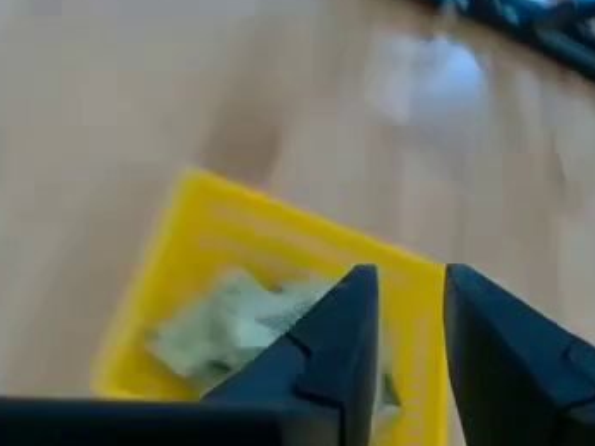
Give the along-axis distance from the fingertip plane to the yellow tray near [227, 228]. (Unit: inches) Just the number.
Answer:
6.9
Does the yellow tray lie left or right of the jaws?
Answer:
left
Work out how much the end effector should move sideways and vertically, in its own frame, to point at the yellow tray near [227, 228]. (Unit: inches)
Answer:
left by 2.8, then down by 2.5
